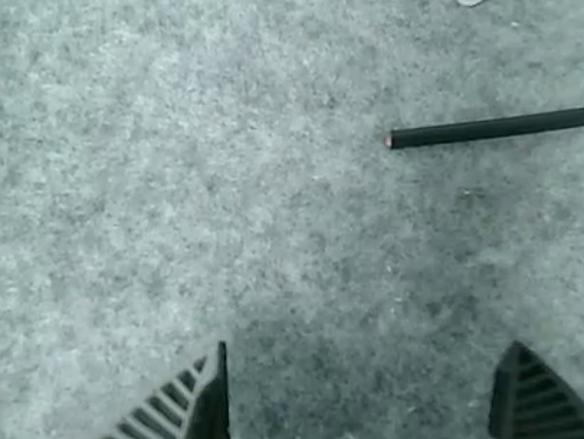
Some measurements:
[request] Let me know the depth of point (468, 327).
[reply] 150 millimeters
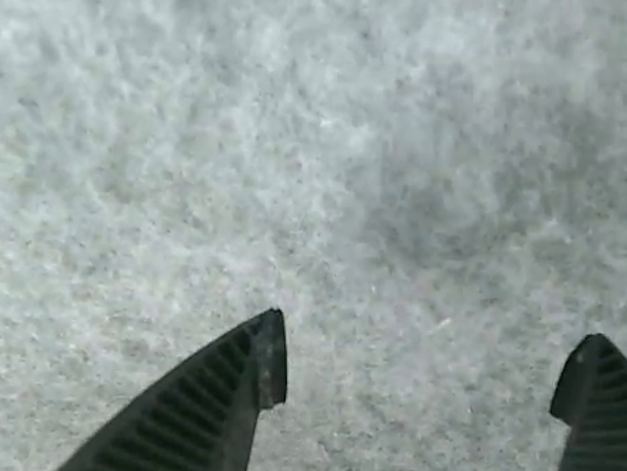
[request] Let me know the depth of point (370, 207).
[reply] 144 millimeters
